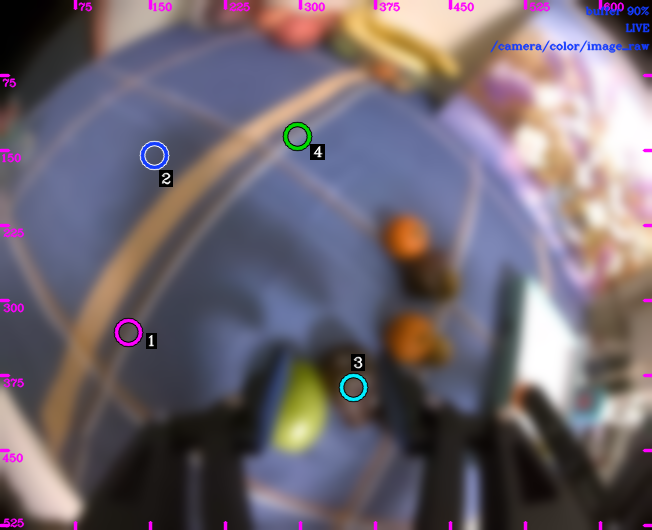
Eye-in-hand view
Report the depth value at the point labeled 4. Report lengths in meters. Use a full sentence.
Relative to the camera, the point labeled 4 sits at a depth of 0.201 m.
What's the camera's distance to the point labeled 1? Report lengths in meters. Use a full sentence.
In camera coordinates, the point labeled 1 has a depth of 0.119 m.
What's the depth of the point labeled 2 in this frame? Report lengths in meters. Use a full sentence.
The point labeled 2 appears at a camera distance of 0.148 m.
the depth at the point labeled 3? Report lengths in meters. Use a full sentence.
The depth at the point labeled 3 is 0.129 m.
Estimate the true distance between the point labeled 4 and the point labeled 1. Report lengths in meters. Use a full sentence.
Taking depth into account, the point labeled 4 and the point labeled 1 are 0.211 m apart.
